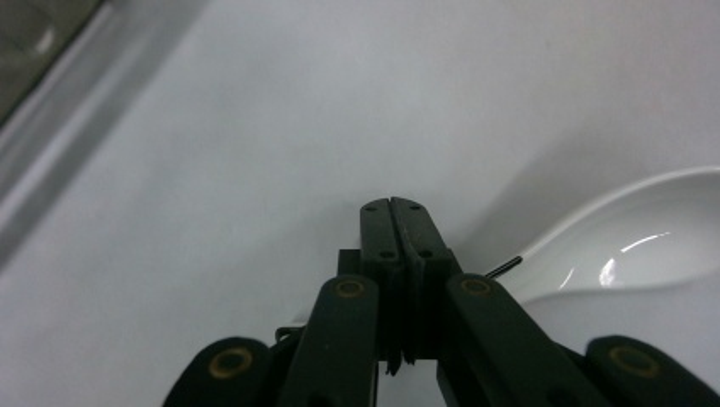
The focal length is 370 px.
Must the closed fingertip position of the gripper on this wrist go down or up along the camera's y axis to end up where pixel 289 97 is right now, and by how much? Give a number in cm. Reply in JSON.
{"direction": "up", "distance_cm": 4.0}

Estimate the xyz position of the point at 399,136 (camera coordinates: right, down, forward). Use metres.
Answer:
(0.012, -0.021, 0.115)

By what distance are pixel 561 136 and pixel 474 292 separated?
0.250ft

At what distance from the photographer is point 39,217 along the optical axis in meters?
0.11

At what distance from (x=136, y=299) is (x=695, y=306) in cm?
17.3

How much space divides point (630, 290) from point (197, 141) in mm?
143

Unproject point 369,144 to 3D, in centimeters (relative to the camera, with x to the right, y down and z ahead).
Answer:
(0.3, -1.8, 11.4)

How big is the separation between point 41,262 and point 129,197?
0.101ft

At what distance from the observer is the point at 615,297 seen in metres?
0.12

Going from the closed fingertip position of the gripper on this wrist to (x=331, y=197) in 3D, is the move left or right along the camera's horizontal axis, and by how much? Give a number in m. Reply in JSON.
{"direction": "left", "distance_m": 0.018}

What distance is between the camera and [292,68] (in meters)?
0.11

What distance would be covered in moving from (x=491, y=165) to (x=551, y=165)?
0.064 feet

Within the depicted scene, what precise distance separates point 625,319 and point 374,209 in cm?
8.7

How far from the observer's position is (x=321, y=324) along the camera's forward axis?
2.32 inches

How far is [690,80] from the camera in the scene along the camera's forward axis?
12.1 cm

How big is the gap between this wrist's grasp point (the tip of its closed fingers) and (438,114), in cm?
3.9

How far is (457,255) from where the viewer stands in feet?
0.37

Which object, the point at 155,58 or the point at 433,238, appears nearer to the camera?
the point at 433,238

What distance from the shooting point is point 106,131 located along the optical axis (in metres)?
0.11

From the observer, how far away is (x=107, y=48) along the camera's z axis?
112 millimetres

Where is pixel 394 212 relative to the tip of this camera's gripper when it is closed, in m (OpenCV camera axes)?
(-0.001, -0.005, -0.020)

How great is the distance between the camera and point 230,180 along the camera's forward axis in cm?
11.1

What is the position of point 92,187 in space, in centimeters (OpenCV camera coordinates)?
(-8.0, -0.5, 10.9)

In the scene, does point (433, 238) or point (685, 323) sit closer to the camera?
point (433, 238)
